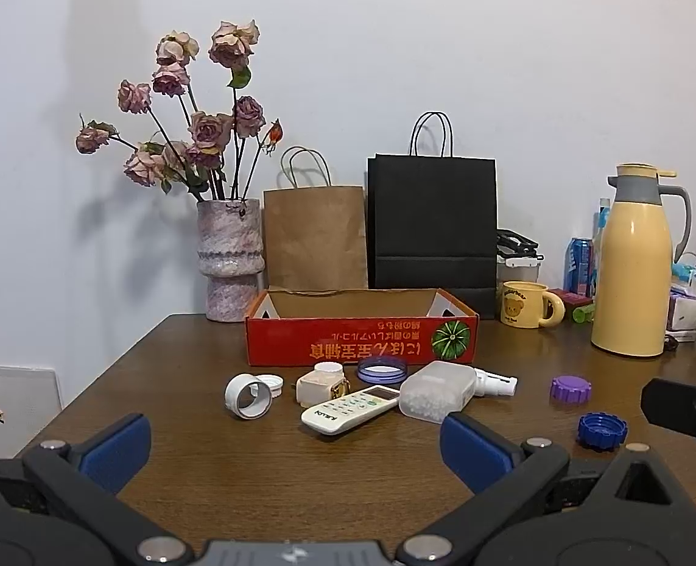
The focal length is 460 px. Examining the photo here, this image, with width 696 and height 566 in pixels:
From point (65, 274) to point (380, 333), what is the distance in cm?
78.1

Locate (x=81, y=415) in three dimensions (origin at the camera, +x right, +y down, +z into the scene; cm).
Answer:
(-30.2, 15.1, 44.0)

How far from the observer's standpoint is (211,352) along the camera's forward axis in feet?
2.234

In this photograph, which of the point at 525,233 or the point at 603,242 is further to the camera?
the point at 525,233

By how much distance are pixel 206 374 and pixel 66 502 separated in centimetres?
55.8

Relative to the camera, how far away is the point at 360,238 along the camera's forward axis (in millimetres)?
918

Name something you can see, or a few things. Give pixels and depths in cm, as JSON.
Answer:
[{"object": "box", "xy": [362, 328], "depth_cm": 61.9}]

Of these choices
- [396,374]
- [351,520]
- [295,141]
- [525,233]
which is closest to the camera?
[351,520]

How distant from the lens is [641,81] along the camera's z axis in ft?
3.216

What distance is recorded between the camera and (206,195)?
93.4 centimetres

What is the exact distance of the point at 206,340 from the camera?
0.740 metres

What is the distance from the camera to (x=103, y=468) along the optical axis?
0.098 metres

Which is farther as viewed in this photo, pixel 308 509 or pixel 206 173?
pixel 206 173

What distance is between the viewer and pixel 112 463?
0.338 feet

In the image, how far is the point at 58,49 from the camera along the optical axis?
83.3 centimetres

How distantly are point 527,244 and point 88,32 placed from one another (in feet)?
3.695

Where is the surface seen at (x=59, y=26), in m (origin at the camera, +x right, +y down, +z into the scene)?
(-0.685, -0.652, 0.822)

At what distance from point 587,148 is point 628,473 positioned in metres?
1.133
